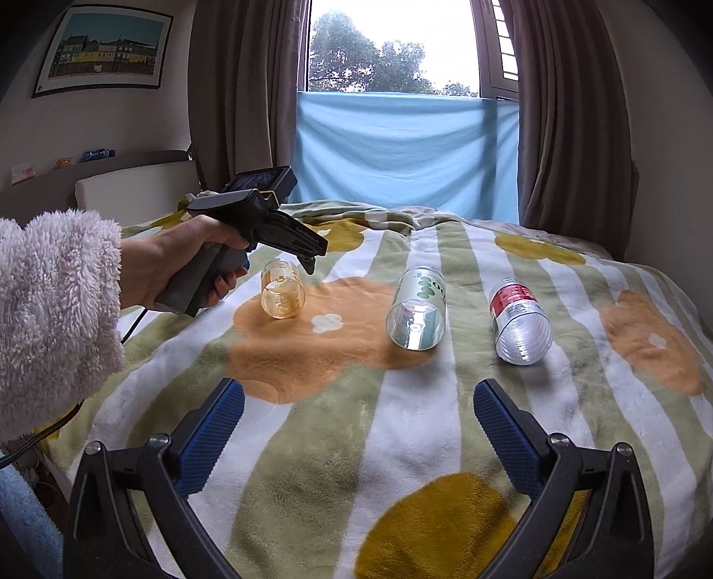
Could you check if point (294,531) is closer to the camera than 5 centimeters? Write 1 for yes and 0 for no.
0
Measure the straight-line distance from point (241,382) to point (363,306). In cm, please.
Around 20.2 centimeters.
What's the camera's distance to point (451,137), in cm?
Around 99.8 centimeters.
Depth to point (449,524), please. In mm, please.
Around 121 millimeters.
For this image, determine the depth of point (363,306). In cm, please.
Around 38.9 centimeters.
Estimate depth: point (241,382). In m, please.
Around 0.249 meters.
